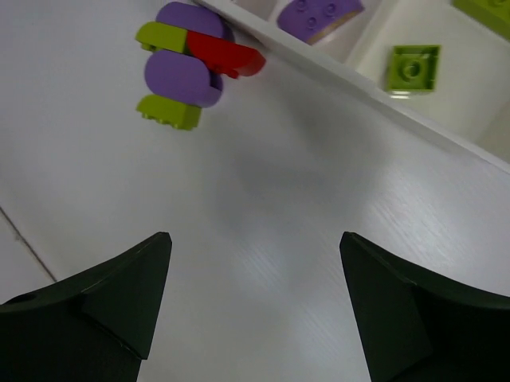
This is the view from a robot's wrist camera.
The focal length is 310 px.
Input: Turned a quarter turn counterclockwise, would the green lego at [413, 63] sit above the purple lego at [179, 77] in the picture?
Output: yes
Input: Fill the blank with left or right so the sentence is incorrect for the camera view: 'The gripper is not to the ___ of the green lego at [413, 63].'
Output: left
